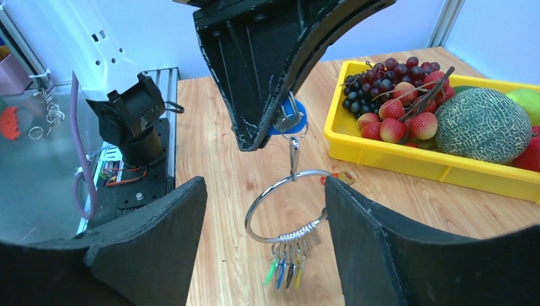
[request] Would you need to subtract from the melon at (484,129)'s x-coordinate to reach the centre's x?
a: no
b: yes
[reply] b
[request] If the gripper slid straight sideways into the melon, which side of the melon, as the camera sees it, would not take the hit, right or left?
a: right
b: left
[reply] a
